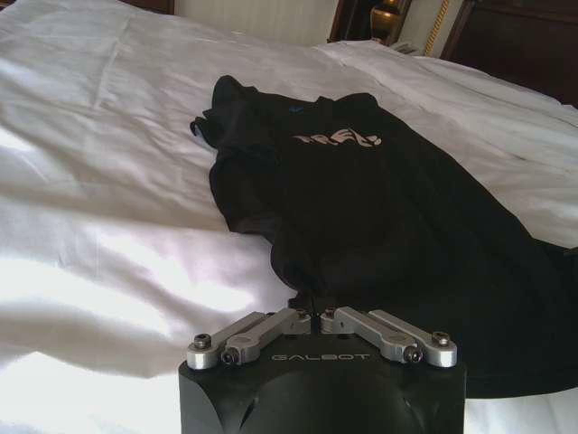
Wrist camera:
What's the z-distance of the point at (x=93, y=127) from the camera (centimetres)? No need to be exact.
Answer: 43 centimetres
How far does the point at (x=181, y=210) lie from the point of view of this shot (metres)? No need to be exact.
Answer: 0.35 metres
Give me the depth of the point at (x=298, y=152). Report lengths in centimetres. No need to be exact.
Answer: 52 centimetres
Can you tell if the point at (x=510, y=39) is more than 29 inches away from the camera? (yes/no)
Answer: yes
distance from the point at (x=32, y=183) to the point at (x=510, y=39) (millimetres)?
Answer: 2211 millimetres
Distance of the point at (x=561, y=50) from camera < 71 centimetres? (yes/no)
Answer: no
